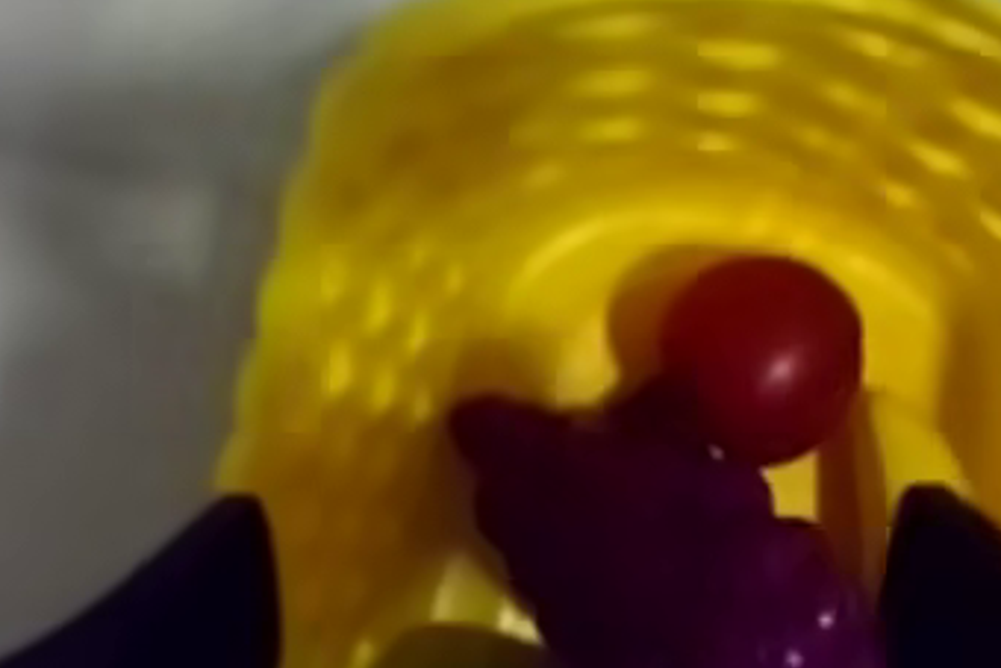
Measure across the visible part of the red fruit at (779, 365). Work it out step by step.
True span ~ 4.9 cm
Opposite edges: (667, 309), (848, 400)
Span in the image = sqrt((848 - 667)**2 + (400 - 309)**2) = 203 px
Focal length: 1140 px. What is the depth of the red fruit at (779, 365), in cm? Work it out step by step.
Distance = focal length * true span / span in the image = 1140 * 4.9 / 203 = 27.5 cm
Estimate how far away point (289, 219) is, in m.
0.187
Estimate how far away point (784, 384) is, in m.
0.259
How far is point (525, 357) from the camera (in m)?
0.289
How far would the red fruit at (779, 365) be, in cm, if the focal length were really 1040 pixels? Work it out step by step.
Distance = focal length * true span / span in the image = 1040 * 4.9 / 203 = 25.1 cm
